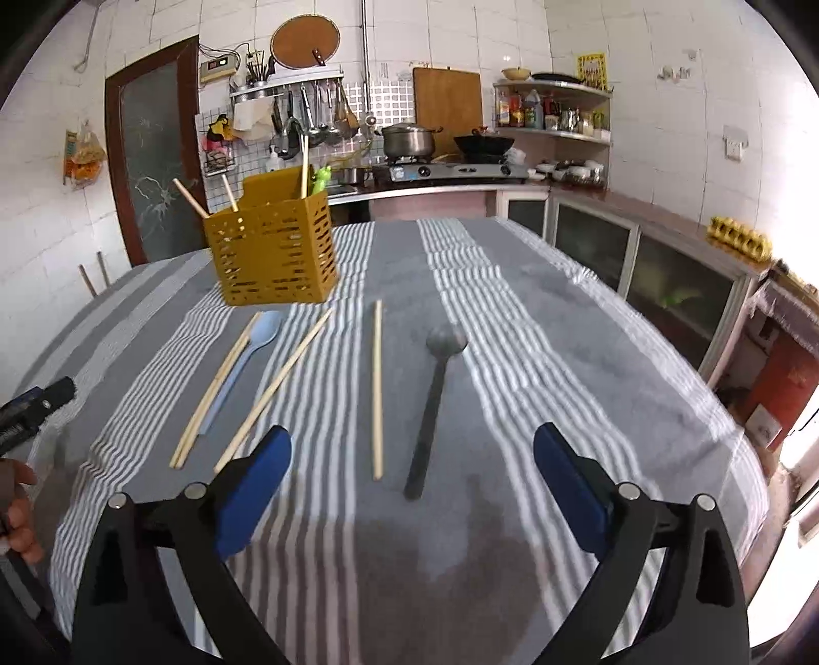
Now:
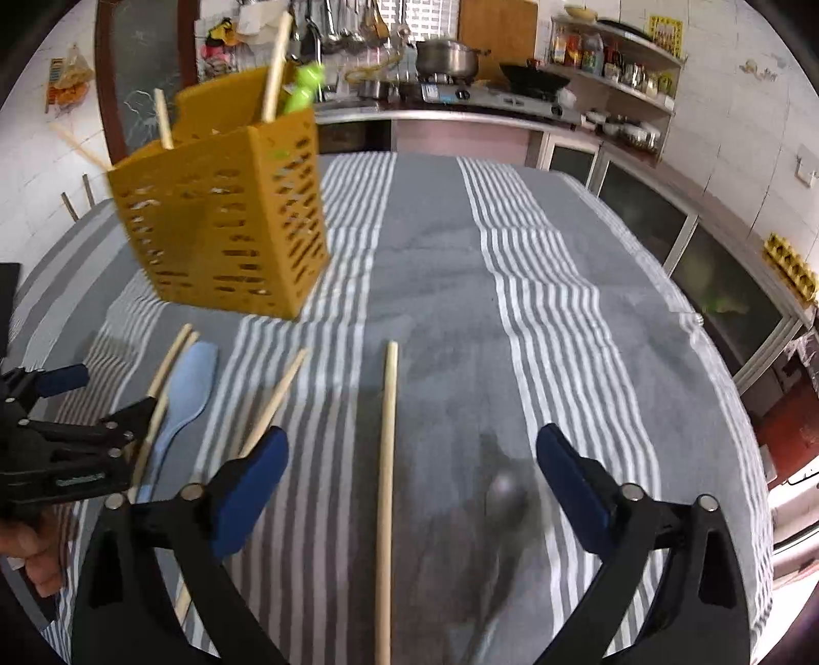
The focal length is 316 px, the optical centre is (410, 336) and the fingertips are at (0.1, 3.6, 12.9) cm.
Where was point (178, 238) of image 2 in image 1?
[253, 258]
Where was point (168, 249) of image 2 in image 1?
[245, 267]
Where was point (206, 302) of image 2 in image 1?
[266, 300]
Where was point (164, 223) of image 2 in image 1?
[243, 250]
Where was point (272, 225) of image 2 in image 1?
[313, 249]
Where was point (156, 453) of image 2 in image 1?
[237, 366]
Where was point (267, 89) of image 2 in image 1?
[302, 180]
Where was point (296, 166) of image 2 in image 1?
[321, 220]
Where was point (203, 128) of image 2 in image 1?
[260, 201]
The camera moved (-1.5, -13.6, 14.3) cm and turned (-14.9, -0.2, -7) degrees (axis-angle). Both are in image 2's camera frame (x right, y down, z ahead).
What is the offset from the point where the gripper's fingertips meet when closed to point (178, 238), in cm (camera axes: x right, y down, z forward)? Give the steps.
In image 1: (253, 258)
Lens distortion: large, but it mostly cancels out here
Corrected for the turn = (253, 258) rotated by (14.9, 0.2, 7) degrees = (253, 141)
Disparity in y = 141 − 238 = -97 px
Pixels from centre = 141 − 336 = -195 px
Depth = (focal length × move down − pixels from centre × move ahead) ÷ disparity = (316 × (-13.6) − (-195) × 14.3) ÷ (-97) = (-4297.6 − (-2788.5)) ÷ (-97) = -1509.1 ÷ (-97) = 15.6 cm
Right of the camera ≈ -14.9 cm
Down from the camera ≈ -6.3 cm
From the fingertips = (right, down, depth) − fingertips = (-14.9, -6.3, 15.6) − (0.1, 3.6, 12.9) = (-15.0, -9.9, 2.7) cm
If I closed now, would that point be between the fingertips? no
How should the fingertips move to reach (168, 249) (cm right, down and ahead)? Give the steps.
In image 1: (245, 267)
Lens distortion: large, but it mostly cancels out here
Corrected for the turn = (245, 267) rotated by (14.9, 0.2, 7) degrees = (245, 151)
Disparity in y = 151 − 249 = -98 px
Pixels from centre = 151 − 336 = -185 px
Depth = (focal length × move down − pixels from centre × move ahead) ÷ disparity = (316 × (-13.6) − (-185) × 14.3) ÷ (-98) = (-4297.6 − (-2645.5)) ÷ (-98) = -1652.1 ÷ (-98) = 16.9 cm
Right of the camera ≈ -17.1 cm
Down from the camera ≈ -6.1 cm
From the fingertips = (right, down, depth) − fingertips = (-17.1, -6.1, 16.9) − (0.1, 3.6, 12.9) = (-17.2, -9.7, 4.0) cm
If I closed now, would that point be between the fingertips? no
